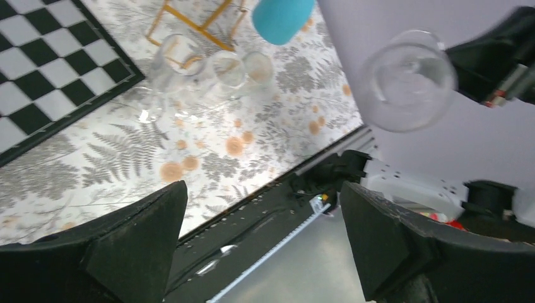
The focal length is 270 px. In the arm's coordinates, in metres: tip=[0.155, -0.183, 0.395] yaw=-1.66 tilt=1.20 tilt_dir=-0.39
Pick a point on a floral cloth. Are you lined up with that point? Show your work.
Floral cloth: pixel (112, 158)
Where the gripper would land if it went straight down: (127, 206)
Gap right in the picture ≈ -0.031 m
Gap up in the picture ≈ 0.079 m
Picture right, in the arm's axes = (cos(yaw), sin(yaw)) = (cos(-1.66), sin(-1.66)) = (-0.089, -0.996)
Picture up, in the arm's axes = (-sin(yaw), cos(yaw)) = (0.996, -0.089)
Move = gap right × picture right + gap up × picture up = -0.031 × (-0.089, -0.996) + 0.079 × (0.996, -0.089) = (0.081, 0.024) m
New position = tip + move = (0.155, -0.183) + (0.081, 0.024) = (0.236, -0.159) m
Distance to move = √(0.081² + 0.024²) = 0.084 m
Lined up (within 0.02 m)? 0.084 ≥ 0.02, so no
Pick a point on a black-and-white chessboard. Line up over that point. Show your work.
Black-and-white chessboard: pixel (67, 69)
Where the gripper would land if it went straight down: (127, 206)
Gap right in the picture ≈ -0.110 m
Gap up in the picture ≈ 0.203 m
Picture right, in the arm's axes = (cos(yaw), sin(yaw)) = (cos(-1.66), sin(-1.66)) = (-0.089, -0.996)
Picture up, in the arm's axes = (-sin(yaw), cos(yaw)) = (0.996, -0.089)
Move = gap right × picture right + gap up × picture up = -0.110 × (-0.089, -0.996) + 0.203 × (0.996, -0.089) = (0.212, 0.091) m
New position = tip + move = (0.155, -0.183) + (0.212, 0.091) = (0.367, -0.092) m
Distance to move = √(0.212² + 0.091²) = 0.231 m
Lined up to begin with (within 0.02 m)? 0.231 ≥ 0.02, so no
